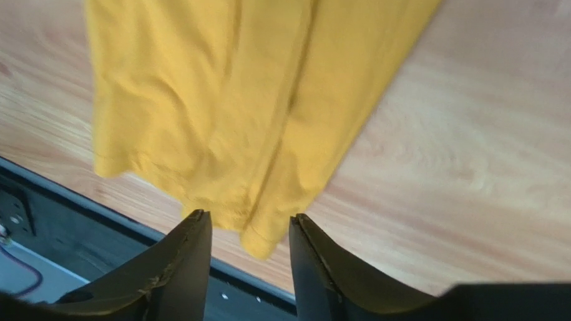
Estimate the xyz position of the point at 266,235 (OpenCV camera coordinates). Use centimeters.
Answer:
(-1.4, 5.3, 28.3)

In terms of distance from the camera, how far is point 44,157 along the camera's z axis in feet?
1.202

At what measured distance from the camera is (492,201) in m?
0.233

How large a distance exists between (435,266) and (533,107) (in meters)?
0.121

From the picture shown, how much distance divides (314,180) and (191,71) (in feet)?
0.344

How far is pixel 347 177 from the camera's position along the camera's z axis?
0.846ft

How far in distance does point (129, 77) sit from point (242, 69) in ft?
0.280

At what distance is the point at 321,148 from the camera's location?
0.251 meters

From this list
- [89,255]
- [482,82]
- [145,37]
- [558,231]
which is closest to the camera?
[482,82]

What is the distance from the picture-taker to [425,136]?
0.740 feet

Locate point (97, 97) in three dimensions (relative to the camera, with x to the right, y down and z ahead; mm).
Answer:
(-139, -47, 286)

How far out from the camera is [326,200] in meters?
0.275

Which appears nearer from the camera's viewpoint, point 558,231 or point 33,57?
point 558,231

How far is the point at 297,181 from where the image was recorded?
0.268m

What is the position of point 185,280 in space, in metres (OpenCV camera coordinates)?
(-0.025, 0.029, 0.096)

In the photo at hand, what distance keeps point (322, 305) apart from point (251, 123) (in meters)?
0.187

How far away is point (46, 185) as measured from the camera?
401 mm

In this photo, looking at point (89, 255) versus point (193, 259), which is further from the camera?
point (89, 255)

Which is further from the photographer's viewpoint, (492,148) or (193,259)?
(492,148)

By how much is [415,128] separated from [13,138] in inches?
14.38

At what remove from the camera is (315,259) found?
0.313 ft

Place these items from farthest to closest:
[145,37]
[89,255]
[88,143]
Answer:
[89,255]
[88,143]
[145,37]

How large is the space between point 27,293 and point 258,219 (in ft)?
1.637
